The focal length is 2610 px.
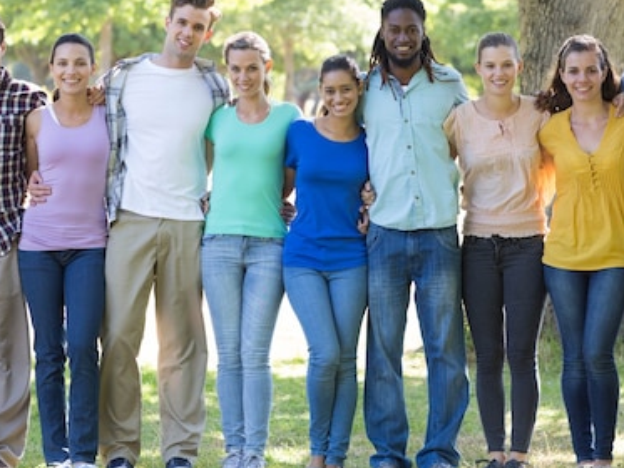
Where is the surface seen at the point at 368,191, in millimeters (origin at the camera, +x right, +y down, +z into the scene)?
(281, -211, 12887)

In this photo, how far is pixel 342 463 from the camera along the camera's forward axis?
1324 cm

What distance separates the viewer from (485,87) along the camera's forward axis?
13191 millimetres

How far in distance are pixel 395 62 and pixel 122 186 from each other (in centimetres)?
152

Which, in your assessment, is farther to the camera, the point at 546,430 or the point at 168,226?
the point at 546,430

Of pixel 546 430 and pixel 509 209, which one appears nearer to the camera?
pixel 509 209

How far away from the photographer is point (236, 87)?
1311cm

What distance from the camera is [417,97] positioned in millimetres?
12929

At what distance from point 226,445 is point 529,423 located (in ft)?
5.24

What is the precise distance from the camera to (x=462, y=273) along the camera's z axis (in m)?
13.0

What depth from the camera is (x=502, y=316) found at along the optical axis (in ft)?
42.9

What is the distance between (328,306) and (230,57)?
1.36 m

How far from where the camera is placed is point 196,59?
44.4 ft

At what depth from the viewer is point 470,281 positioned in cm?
1290

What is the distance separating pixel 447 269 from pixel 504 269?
0.29 metres

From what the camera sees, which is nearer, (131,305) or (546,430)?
(131,305)

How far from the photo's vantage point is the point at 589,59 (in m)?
12.4

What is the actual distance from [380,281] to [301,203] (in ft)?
1.81

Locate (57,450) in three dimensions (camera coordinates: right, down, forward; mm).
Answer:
(-1300, 1108, 13368)

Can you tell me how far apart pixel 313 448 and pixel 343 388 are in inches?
13.7

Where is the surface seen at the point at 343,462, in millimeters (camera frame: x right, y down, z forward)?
(164, 1175, 13437)
